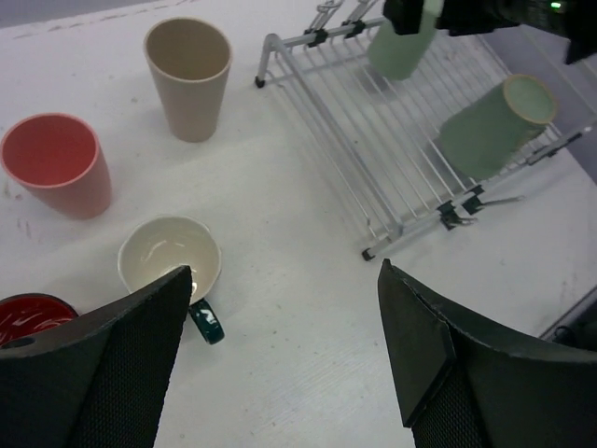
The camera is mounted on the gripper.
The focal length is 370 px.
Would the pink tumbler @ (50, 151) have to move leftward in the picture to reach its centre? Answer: no
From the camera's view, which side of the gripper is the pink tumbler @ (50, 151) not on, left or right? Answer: right
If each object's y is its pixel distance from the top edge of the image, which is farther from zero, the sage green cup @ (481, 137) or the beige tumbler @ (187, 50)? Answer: the sage green cup
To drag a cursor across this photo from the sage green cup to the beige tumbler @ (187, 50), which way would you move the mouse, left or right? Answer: left
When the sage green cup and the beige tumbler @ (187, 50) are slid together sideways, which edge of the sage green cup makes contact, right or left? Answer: left
